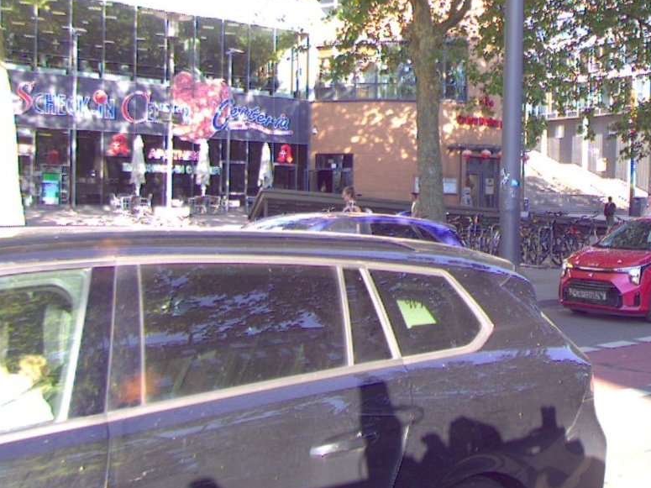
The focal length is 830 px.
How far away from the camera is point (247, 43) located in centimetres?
4467

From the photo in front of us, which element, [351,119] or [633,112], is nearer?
[633,112]

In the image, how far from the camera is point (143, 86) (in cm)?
4211

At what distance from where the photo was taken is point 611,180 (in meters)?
71.5

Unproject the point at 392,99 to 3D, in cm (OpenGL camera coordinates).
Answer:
(370, 751, -4466)

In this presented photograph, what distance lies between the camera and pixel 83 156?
134 ft

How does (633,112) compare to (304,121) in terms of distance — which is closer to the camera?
(633,112)

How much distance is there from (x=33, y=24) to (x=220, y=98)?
40.4ft

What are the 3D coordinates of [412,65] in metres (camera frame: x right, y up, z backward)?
(1.98, 3.84, -18.38)

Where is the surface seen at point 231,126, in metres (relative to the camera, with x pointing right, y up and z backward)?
(-4.83, 5.96, -44.56)

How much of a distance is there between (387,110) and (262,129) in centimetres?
679

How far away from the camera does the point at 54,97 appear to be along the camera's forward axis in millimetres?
40092

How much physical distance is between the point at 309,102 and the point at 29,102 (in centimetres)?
1444

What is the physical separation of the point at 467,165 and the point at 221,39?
14.5 metres

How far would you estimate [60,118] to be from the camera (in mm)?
40271

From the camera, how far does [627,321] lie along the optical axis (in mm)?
10926

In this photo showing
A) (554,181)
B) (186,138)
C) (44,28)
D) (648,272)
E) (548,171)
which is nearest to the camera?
(648,272)

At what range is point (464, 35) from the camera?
58.4 feet

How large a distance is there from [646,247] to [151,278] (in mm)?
10236

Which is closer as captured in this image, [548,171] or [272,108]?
[272,108]

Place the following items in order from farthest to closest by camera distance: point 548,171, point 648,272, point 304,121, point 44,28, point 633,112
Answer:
point 548,171 → point 44,28 → point 304,121 → point 633,112 → point 648,272

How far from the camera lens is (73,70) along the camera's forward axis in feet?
130

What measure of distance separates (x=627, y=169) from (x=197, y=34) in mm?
42697
